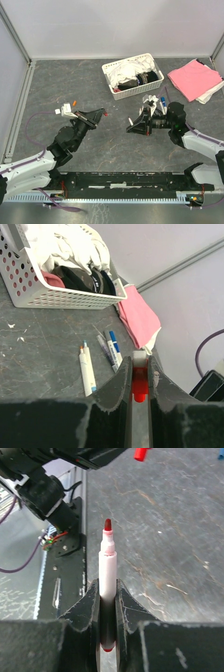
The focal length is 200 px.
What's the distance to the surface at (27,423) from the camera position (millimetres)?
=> Roughly 34 millimetres
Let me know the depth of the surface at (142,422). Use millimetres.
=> Roughly 111 millimetres
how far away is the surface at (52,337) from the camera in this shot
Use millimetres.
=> Roughly 393 millimetres
